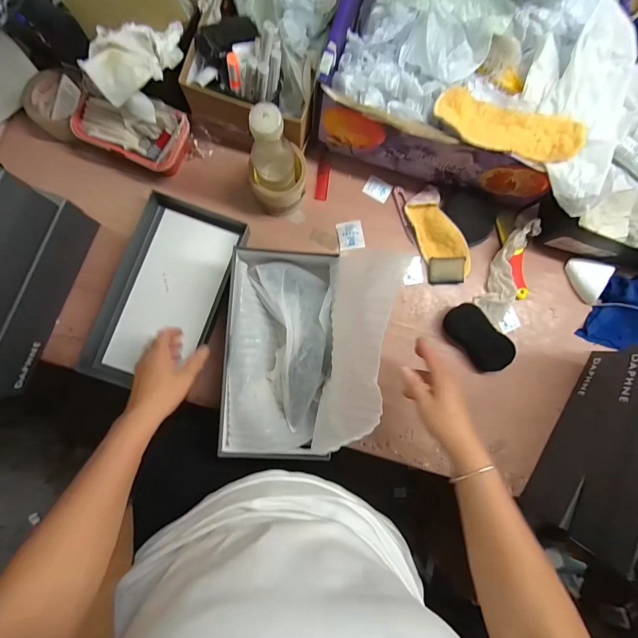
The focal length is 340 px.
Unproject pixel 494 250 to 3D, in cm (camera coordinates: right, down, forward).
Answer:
(31.1, -12.2, 60.9)

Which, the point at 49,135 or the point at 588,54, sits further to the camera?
the point at 49,135

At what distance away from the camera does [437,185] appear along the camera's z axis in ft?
1.988

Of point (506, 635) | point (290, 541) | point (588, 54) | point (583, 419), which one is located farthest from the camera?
point (583, 419)

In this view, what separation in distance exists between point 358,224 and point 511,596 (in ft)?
1.715

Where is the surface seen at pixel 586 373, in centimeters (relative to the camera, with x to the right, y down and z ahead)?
(46.7, 9.5, 60.1)

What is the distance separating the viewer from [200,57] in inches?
19.80

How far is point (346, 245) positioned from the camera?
0.595 metres

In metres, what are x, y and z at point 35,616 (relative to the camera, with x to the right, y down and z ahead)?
(-0.208, 0.219, 0.252)

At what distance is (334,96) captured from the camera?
0.462m

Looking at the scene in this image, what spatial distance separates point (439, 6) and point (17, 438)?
1659 millimetres

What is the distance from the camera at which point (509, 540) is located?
35.4cm

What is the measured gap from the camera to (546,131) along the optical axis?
46.9 cm

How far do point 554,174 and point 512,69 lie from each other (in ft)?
0.554

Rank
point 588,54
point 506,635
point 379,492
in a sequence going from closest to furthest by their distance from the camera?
point 506,635 < point 588,54 < point 379,492

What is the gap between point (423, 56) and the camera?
0.468 meters

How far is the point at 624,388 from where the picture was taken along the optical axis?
491 mm

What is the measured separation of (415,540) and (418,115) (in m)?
1.298

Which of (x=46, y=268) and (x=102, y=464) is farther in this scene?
(x=46, y=268)

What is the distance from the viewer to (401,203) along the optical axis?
1.975ft

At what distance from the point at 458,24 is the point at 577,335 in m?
0.527

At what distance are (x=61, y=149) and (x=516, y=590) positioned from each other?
0.881 m

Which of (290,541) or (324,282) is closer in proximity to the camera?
(290,541)
